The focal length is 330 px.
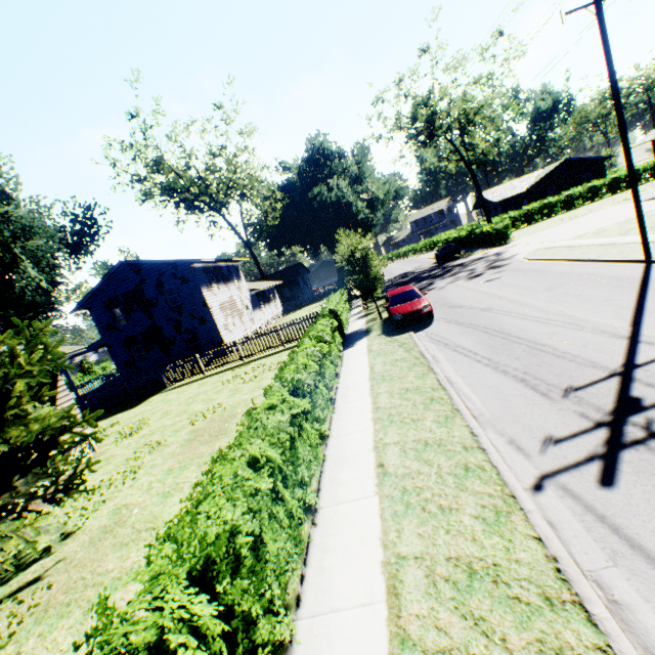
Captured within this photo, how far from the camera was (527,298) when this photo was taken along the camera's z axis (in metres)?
13.3

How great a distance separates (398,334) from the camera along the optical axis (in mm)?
14773

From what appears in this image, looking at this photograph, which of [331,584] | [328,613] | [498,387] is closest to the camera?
[328,613]

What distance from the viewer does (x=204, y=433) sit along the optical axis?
11.9 meters

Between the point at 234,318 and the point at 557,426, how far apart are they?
27808 millimetres

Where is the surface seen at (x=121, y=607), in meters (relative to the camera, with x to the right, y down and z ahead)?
(-3.37, 4.58, 5.36)

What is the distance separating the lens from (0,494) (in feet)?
22.7

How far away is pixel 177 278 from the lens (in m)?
26.3

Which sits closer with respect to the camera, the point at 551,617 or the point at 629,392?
the point at 551,617

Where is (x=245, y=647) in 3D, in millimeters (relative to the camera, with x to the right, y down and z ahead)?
(-842, 3267, 3346)

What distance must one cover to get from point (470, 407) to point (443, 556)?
12.3 ft

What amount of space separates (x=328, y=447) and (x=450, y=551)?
3.81m

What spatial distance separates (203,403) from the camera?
15969 mm

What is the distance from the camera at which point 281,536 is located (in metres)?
4.38

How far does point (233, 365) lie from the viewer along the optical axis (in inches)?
899

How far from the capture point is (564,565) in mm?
3510

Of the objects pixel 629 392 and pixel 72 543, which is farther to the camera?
pixel 72 543

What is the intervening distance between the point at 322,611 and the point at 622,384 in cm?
646

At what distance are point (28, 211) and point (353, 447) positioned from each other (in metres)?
30.9

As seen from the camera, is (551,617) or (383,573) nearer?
(551,617)

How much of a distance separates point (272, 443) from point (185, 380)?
20.7m

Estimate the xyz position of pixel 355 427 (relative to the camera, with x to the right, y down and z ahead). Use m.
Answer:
(0.69, 2.45, 8.05)

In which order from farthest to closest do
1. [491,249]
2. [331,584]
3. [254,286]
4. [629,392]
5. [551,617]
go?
[254,286] → [491,249] → [629,392] → [331,584] → [551,617]
